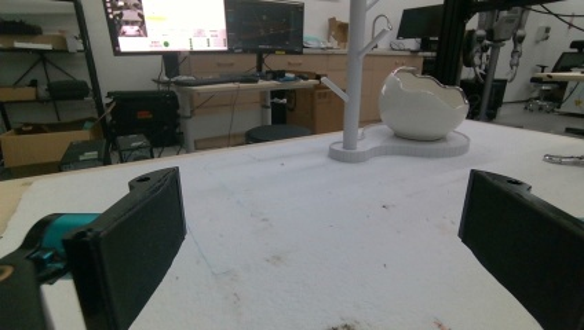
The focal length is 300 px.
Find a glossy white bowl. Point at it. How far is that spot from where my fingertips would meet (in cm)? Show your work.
Where the fingertips would meet: at (317, 184), depth ~ 11.4 cm
Glossy white bowl: at (422, 106), depth ~ 42.5 cm
Ahead = object depth - fingertip depth = 42.5 - 11.4 = 31.1 cm
Right of the fingertips ~ 17.6 cm
Down from the fingertips ~ -9.1 cm
Distance = sqrt(ahead**2 + right**2 + down**2) = sqrt(31.1**2 + 17.6**2 + (-9.1)**2) = 36.9 cm
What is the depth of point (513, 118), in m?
3.959
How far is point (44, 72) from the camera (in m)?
2.488
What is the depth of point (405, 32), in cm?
336.0
